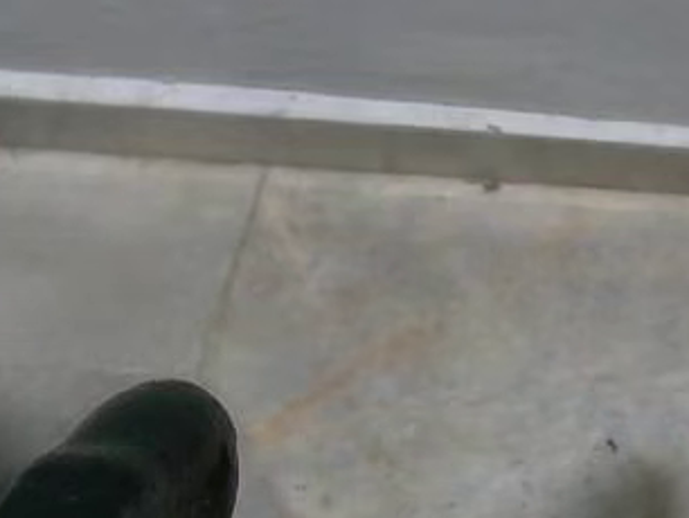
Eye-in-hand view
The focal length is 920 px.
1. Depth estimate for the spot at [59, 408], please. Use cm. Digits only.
69.2
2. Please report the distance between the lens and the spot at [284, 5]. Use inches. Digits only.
21.9
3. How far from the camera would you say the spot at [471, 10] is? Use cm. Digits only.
54.2
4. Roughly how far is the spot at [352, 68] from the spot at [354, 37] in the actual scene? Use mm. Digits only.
36
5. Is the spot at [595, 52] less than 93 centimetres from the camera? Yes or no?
yes
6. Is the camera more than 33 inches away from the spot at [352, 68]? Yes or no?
no
